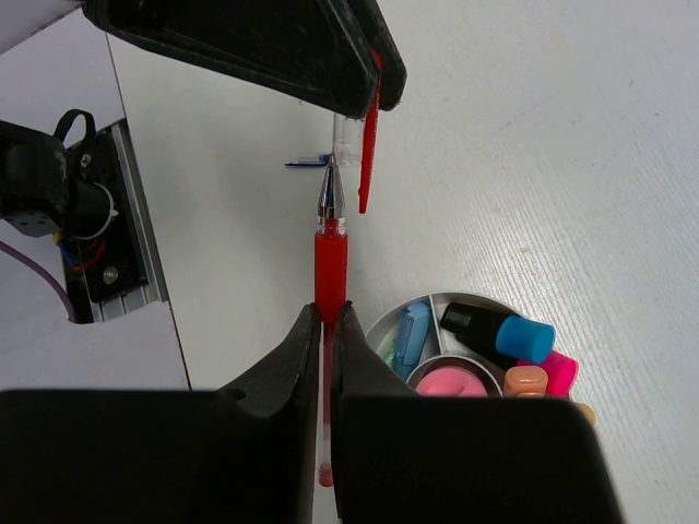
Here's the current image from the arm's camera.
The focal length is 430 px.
Determine the distance from the surface at (636, 182) to the surface at (125, 447). Use a full sentence.
Measured in 3D, the distance from the surface at (636, 182) to the surface at (125, 447) is 43.6cm.
How far is the surface at (301, 177) from where the picture was taken? Use a full sentence.
By my estimate, the surface at (301, 177) is 44.6cm from the camera.
The surface at (125, 447) — depth? Use a full sentence.
The distance between the camera and the surface at (125, 447) comes out to 3.1cm.
